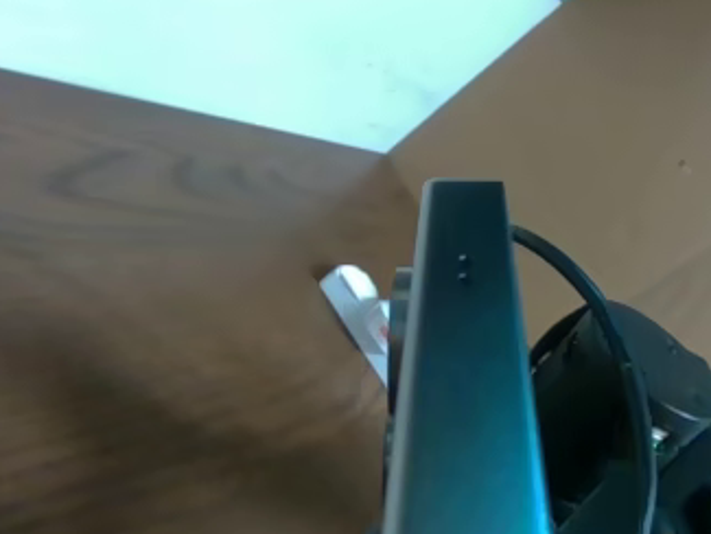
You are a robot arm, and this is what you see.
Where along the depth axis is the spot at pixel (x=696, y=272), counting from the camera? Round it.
37 inches
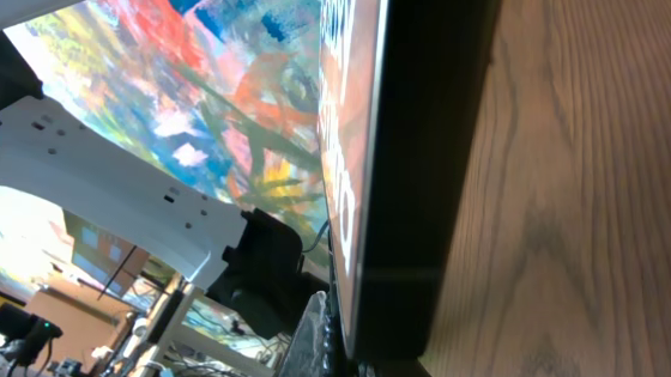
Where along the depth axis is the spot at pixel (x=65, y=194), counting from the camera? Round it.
11 inches
